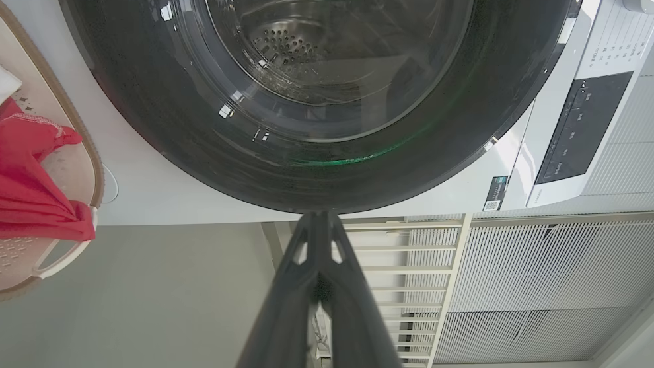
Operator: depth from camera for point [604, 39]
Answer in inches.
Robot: 13.4 in, roughly.
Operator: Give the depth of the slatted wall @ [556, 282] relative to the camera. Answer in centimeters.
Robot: 191.6 cm from the camera.
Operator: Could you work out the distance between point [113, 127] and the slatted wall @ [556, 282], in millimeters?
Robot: Approximately 2344 mm.
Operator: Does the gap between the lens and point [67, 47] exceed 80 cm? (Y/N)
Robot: N
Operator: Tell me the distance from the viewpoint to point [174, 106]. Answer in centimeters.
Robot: Close to 36.4 cm.
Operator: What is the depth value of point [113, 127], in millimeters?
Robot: Point [113, 127] sits about 409 mm away.
